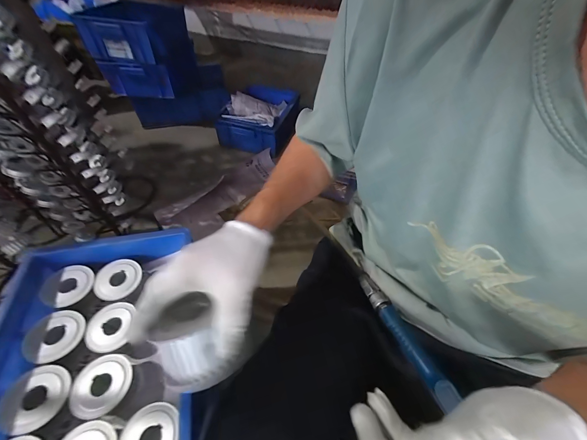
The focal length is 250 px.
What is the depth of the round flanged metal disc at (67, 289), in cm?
48.2
